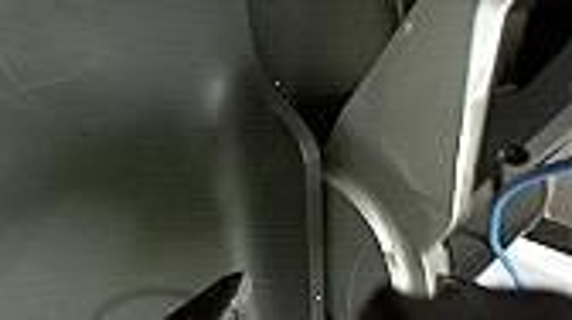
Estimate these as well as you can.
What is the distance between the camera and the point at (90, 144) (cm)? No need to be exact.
14 cm
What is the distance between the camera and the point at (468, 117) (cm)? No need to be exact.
12 cm
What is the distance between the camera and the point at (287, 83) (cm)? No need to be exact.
23 cm
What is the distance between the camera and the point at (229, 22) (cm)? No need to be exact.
17 cm
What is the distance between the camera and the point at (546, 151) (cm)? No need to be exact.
11 cm
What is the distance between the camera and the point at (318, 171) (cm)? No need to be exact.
16 cm
